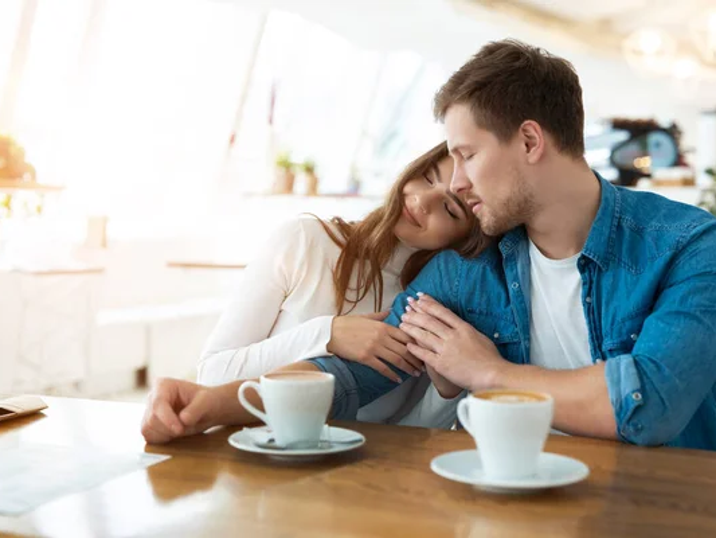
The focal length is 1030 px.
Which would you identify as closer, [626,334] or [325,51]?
[626,334]

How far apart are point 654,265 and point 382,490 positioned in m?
0.78

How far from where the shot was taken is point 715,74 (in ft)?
33.7

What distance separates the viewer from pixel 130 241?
7.09 m

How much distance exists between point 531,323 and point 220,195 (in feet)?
22.6

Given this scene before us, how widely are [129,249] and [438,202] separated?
17.4 ft

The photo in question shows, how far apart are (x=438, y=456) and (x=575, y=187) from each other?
78 centimetres

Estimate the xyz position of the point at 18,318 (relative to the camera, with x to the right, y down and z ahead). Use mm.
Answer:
(-1778, 257, 5347)

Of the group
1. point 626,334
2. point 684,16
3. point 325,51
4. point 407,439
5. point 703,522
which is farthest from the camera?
point 684,16

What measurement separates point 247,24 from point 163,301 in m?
2.42

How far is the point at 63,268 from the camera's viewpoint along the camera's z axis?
5580 mm

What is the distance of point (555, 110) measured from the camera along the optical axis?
6.15 ft

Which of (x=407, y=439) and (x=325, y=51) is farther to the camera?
(x=325, y=51)

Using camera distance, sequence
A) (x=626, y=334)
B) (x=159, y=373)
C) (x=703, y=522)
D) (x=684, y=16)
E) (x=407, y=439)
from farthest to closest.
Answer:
1. (x=684, y=16)
2. (x=159, y=373)
3. (x=626, y=334)
4. (x=407, y=439)
5. (x=703, y=522)

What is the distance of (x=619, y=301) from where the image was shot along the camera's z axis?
67.9 inches

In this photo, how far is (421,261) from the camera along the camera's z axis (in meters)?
2.11

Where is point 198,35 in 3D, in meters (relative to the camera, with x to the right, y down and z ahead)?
(-1.24, -1.80, 7.93)

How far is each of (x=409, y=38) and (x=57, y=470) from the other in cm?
686

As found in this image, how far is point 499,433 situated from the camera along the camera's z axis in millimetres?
1100

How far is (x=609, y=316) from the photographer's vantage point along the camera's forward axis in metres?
1.74

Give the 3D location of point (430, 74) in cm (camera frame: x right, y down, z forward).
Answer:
(79, -212, 1121)

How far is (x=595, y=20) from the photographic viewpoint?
10.8 meters

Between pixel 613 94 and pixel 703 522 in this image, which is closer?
pixel 703 522
